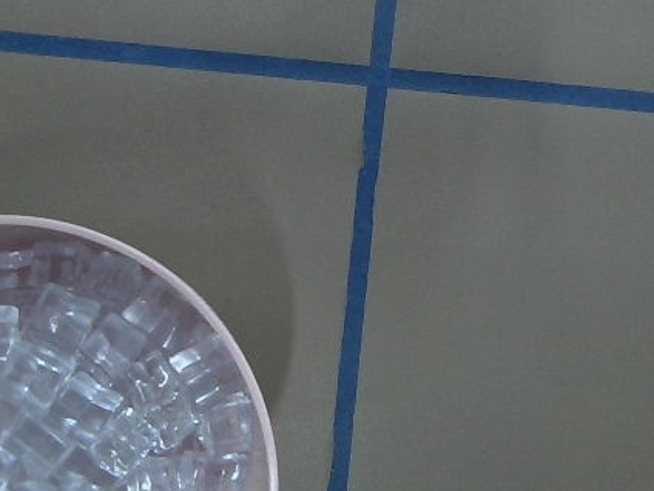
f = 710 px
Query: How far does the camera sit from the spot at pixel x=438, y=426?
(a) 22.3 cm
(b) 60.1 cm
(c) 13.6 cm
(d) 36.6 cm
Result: (d) 36.6 cm
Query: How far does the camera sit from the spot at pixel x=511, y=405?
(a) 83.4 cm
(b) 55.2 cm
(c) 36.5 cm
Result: (c) 36.5 cm
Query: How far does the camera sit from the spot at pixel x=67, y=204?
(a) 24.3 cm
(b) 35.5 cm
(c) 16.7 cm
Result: (b) 35.5 cm
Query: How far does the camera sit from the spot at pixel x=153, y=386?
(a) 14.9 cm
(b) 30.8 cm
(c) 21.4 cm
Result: (b) 30.8 cm
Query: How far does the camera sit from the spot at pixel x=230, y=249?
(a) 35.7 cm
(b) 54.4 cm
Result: (a) 35.7 cm
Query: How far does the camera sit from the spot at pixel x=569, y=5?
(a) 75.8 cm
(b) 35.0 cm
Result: (b) 35.0 cm
